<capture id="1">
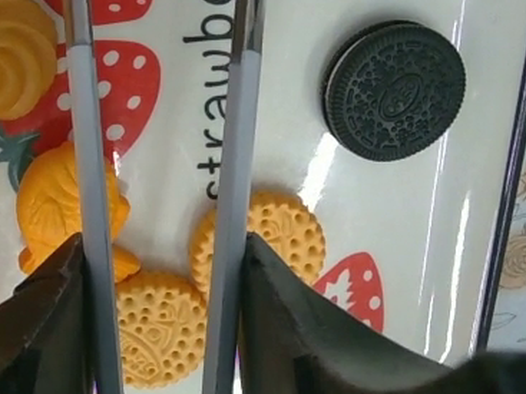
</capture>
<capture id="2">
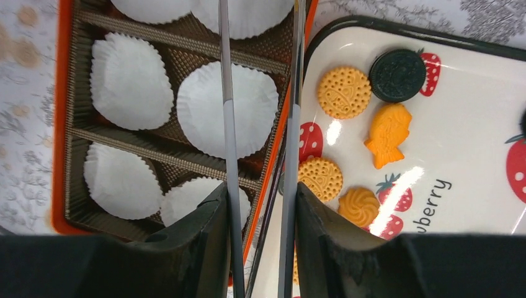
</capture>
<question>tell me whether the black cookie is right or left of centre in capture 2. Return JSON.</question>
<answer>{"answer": "right"}</answer>
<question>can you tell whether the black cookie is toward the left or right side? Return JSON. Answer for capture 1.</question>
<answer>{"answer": "right"}</answer>
